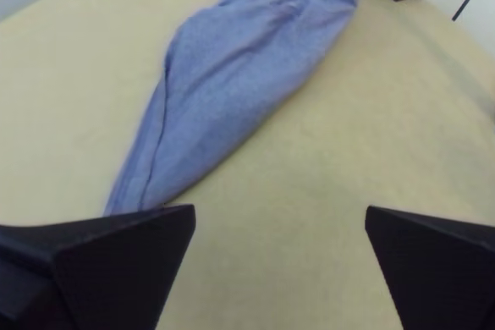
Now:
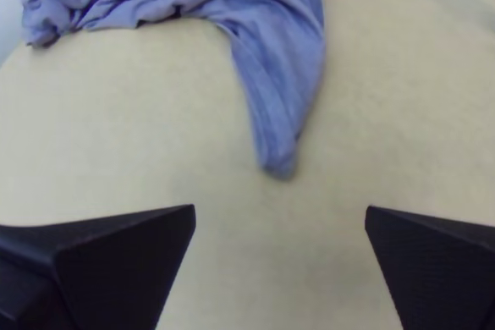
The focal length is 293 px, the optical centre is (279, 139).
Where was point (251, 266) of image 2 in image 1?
[303, 200]
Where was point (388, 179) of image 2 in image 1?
[398, 174]
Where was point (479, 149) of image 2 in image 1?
[456, 178]
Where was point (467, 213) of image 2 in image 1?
[443, 214]
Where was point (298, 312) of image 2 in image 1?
[330, 242]
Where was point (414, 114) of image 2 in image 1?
[419, 141]
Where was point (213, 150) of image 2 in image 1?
[288, 115]
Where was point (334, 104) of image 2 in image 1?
[371, 116]
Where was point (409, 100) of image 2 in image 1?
[418, 131]
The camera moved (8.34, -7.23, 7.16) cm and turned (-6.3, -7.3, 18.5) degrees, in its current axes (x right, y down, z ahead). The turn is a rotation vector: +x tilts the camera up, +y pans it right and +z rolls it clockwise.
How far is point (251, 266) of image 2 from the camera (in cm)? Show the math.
Same point in image 1: (303, 200)
Lens distortion: too large to triangulate
Depth by eye ≈ 18.1 cm
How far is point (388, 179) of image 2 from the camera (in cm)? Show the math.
Same point in image 1: (398, 174)
Lens distortion: too large to triangulate
Depth by eye ≈ 20.7 cm
